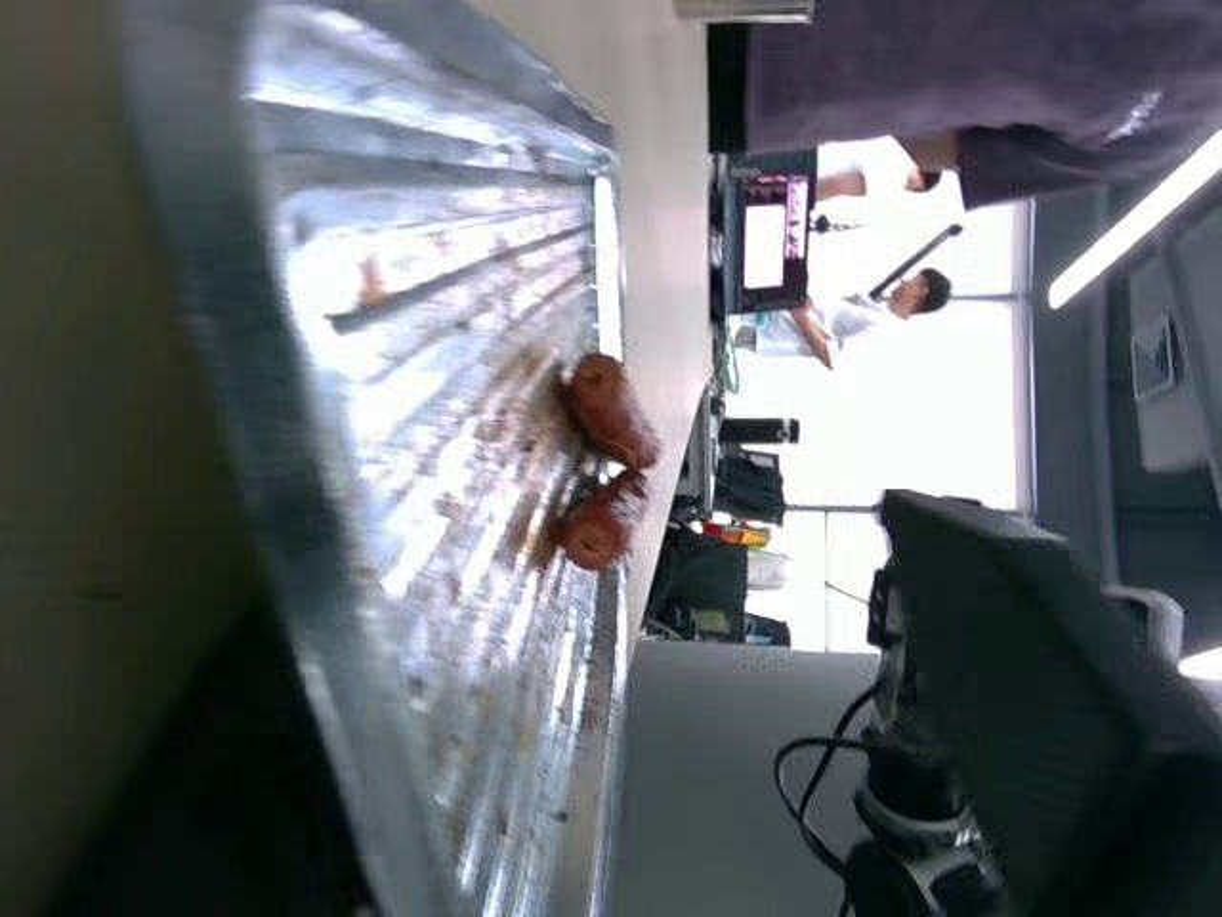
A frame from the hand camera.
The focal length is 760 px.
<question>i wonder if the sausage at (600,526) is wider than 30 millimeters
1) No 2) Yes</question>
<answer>1</answer>
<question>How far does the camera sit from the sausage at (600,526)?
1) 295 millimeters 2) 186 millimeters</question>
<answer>2</answer>
